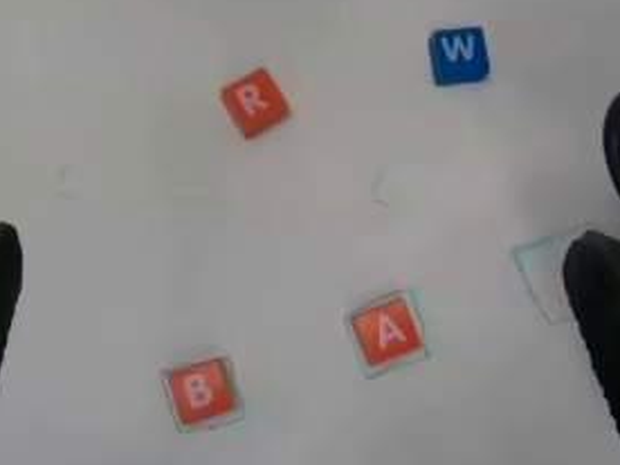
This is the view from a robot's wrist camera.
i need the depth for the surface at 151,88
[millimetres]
Roughly 438 mm.

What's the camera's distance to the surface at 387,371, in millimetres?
It's about 417 mm away.

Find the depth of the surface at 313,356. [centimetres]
I'd say 41.4 cm.

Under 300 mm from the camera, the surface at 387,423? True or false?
False

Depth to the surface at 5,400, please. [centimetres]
Its depth is about 38.5 cm.

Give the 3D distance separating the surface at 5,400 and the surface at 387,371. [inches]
About 8.5 in apart.

